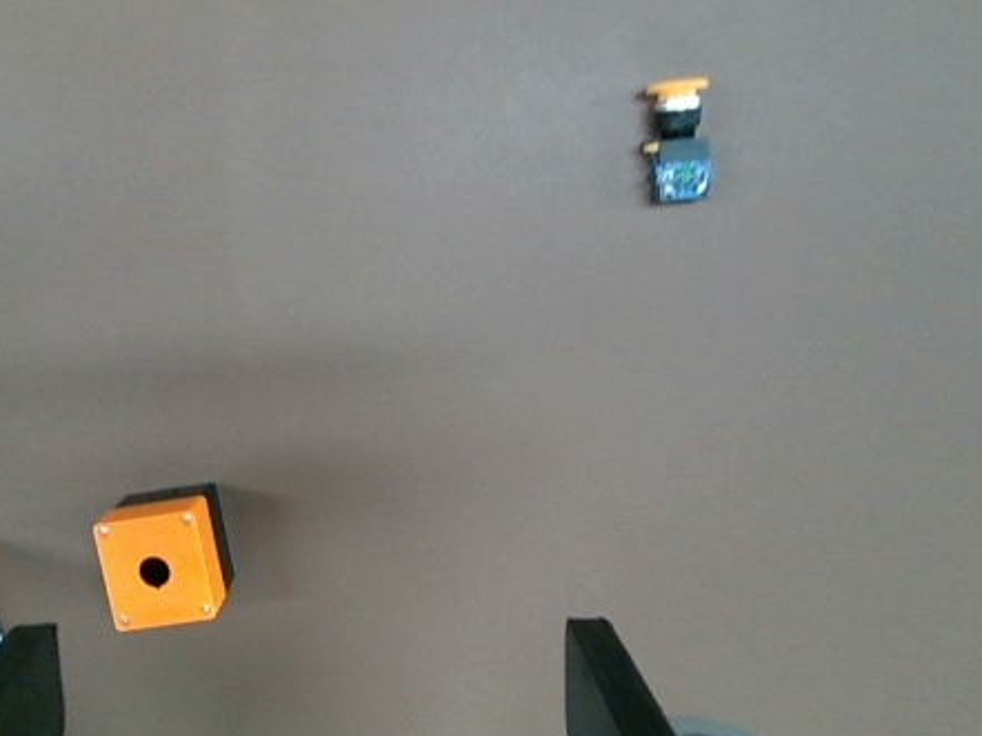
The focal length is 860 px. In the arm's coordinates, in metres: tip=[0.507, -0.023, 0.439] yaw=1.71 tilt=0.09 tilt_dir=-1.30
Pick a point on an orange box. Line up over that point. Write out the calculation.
Orange box: pixel (165, 554)
Spot straight below the gripper: (404, 326)
Error right in the image ≈ -0.160 m
Error up in the image ≈ -0.146 m
Image right, in the arm's axes = (cos(yaw), sin(yaw)) = (cos(1.71), sin(1.71)) = (-0.139, 0.990)
Image up, in the arm's axes = (-sin(yaw), cos(yaw)) = (-0.990, -0.139)
Move = error right × image right + error up × image up = -0.160 × (-0.139, 0.990) + (-0.146) × (-0.990, -0.139) = (0.167, -0.138) m
Goal = tip + move = (0.507, -0.023) + (0.167, -0.138) = (0.674, -0.161) m
Length of the move = √(0.167² + (-0.138)²) = 0.217 m
Lined up to begin with (within 0.02 m)? 0.217 ≥ 0.02, so no
